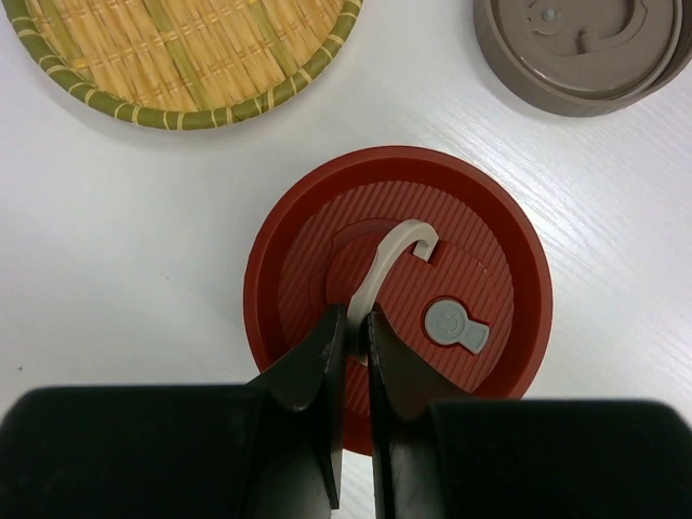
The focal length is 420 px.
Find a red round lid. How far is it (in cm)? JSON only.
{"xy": [318, 240], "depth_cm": 16.2}
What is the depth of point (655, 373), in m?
0.224
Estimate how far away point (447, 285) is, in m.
0.156
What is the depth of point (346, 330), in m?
0.131
